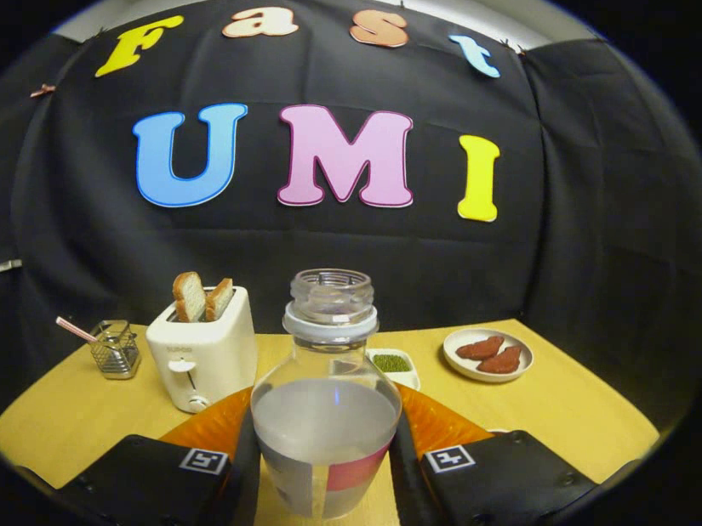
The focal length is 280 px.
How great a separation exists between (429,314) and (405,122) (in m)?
0.632

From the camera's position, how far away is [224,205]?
602 millimetres

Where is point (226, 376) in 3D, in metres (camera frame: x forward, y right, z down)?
(0.304, -0.157, 0.168)

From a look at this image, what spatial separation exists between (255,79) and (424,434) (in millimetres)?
837

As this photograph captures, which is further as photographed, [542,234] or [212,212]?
[542,234]

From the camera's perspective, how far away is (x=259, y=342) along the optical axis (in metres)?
0.569

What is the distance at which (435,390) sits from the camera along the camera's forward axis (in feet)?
1.336

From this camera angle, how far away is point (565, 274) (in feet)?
2.614

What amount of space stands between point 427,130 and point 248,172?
50.3cm

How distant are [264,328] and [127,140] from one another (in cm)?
70.9

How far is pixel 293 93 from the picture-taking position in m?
0.588

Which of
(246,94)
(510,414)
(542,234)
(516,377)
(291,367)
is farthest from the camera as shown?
(542,234)

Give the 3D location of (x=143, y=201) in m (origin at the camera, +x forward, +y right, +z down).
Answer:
(0.541, -0.512, -0.184)

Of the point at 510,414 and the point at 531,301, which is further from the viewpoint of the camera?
the point at 531,301

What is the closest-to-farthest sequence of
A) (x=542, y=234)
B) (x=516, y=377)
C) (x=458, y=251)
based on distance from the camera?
(x=516, y=377), (x=458, y=251), (x=542, y=234)

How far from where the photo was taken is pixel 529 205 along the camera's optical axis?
32.64 inches

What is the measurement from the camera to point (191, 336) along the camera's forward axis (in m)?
0.278

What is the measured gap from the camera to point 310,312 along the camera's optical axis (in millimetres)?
90

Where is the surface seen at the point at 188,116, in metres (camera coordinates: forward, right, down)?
(0.530, -0.403, -0.439)

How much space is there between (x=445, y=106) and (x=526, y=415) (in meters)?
0.900

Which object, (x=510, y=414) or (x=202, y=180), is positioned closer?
(x=510, y=414)

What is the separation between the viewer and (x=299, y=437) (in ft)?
0.253

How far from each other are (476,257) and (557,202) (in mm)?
456
